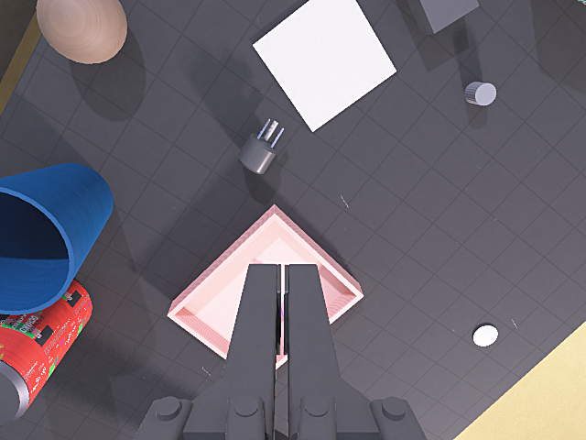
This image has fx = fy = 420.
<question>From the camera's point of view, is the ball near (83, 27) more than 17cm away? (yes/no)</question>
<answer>Yes</answer>
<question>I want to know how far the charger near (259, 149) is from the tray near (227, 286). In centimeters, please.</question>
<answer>14.7</answer>
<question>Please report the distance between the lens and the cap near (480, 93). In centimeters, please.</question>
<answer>33.5</answer>
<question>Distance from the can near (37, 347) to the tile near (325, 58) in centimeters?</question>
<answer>31.4</answer>
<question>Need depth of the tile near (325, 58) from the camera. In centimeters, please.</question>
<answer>33.6</answer>
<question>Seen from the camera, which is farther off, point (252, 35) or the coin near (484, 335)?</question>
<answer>coin near (484, 335)</answer>
